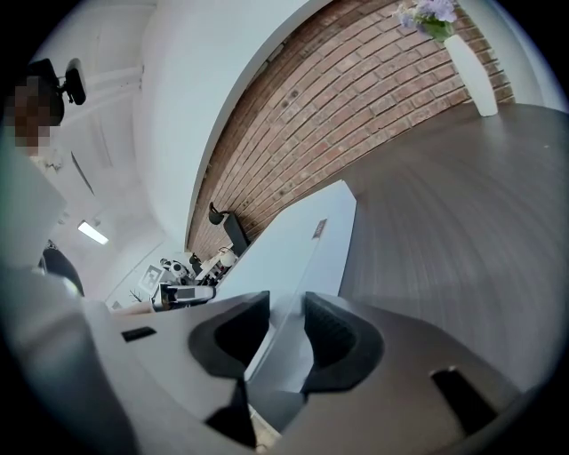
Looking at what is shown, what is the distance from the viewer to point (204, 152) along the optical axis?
2.656 feet

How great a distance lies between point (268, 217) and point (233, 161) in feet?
1.747

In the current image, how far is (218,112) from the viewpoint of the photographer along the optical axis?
1.887ft

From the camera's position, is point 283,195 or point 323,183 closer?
point 323,183

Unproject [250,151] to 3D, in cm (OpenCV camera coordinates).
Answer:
(-24.1, -51.7, 82.1)

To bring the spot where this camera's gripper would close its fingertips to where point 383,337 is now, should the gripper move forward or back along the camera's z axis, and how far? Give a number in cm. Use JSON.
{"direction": "back", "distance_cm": 6.3}

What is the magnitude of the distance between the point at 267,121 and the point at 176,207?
187.6 cm

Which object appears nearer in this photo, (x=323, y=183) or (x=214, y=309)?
(x=214, y=309)

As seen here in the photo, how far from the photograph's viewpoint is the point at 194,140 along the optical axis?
2.541 ft

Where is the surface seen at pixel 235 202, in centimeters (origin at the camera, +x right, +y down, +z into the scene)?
(-48.2, -24.6, 122.1)

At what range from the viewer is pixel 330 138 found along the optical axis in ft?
1.905

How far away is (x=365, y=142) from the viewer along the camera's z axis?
0.519m

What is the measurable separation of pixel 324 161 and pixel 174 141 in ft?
4.167

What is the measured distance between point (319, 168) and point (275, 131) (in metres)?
0.335

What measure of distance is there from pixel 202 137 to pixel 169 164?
79.6cm

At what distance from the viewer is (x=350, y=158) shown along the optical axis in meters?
0.598

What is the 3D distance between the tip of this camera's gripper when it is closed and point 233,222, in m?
1.146

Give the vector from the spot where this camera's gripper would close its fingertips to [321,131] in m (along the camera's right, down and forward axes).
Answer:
(0.185, -0.535, 0.472)

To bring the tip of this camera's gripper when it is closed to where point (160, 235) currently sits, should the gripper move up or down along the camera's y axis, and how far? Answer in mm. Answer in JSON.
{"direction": "down", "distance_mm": 191}

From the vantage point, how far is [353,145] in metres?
0.554

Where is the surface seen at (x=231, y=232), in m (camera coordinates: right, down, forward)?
(-0.549, 0.045, 1.304)

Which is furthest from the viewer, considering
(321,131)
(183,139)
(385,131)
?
(183,139)

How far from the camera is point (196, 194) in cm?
131.8

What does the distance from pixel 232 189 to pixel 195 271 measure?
2386 mm

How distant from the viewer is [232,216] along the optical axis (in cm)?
110.6

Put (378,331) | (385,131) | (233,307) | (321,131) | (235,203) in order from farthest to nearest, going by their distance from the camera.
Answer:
(235,203) > (321,131) > (385,131) > (233,307) > (378,331)

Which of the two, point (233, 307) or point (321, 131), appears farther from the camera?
point (321, 131)
